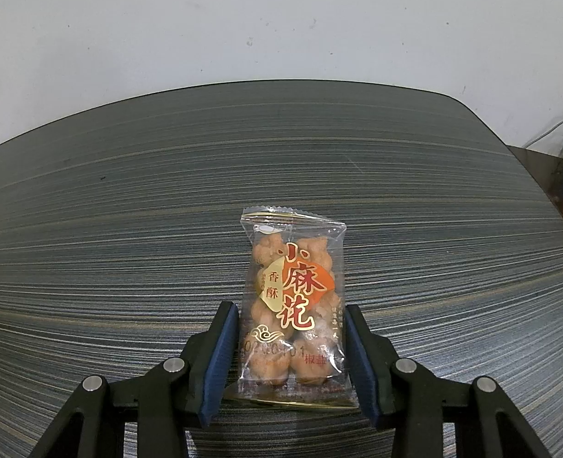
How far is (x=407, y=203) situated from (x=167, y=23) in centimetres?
31.8

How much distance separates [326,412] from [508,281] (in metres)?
0.14

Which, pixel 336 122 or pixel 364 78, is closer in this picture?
pixel 336 122

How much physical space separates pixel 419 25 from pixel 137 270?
38.9 centimetres

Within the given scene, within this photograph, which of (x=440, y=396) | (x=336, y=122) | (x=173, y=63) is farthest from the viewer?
(x=173, y=63)

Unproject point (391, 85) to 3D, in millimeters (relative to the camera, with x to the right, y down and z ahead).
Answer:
(145, -193, 327)

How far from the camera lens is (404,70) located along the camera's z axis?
0.31 metres

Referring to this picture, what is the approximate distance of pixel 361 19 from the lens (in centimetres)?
25.7

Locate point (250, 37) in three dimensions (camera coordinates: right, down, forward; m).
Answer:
(-0.037, -0.221, 0.275)

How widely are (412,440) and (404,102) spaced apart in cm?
33.7

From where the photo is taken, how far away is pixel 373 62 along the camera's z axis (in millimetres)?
301

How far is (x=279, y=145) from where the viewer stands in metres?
0.22

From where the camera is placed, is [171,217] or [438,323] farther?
[171,217]

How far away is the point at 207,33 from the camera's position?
0.27 m

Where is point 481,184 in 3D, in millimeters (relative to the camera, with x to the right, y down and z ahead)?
(169, -40, 197)

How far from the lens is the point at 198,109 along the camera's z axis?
0.27m

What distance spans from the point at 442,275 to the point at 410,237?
30mm

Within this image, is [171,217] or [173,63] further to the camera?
[173,63]

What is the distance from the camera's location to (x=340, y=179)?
0.19m

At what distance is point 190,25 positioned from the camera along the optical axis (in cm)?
25.4

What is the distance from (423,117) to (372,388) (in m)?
0.29

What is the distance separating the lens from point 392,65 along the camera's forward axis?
0.993ft

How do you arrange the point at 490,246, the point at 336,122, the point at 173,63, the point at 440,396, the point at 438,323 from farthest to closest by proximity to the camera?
1. the point at 173,63
2. the point at 336,122
3. the point at 490,246
4. the point at 438,323
5. the point at 440,396
